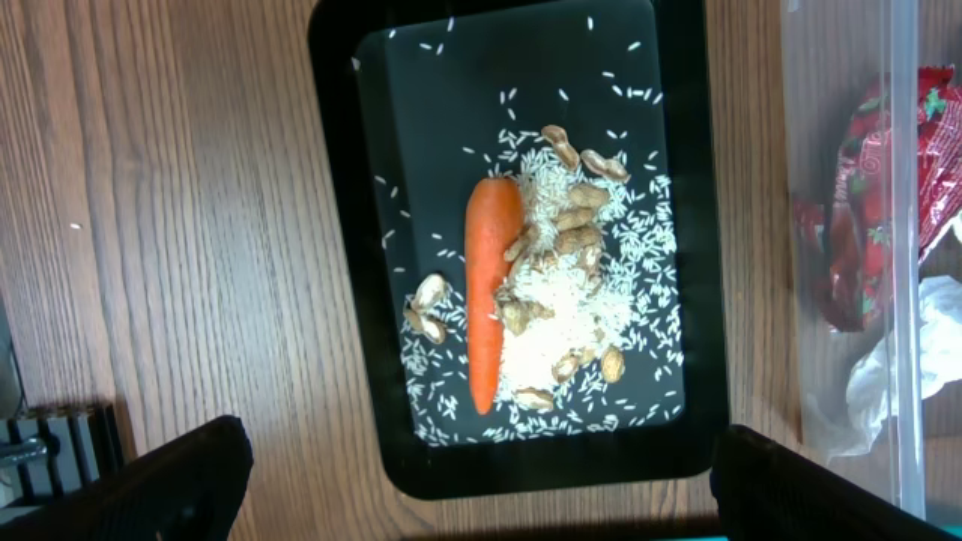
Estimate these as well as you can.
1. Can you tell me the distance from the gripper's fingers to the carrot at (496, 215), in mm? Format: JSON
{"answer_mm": 172}
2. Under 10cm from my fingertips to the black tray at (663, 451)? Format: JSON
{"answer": false}
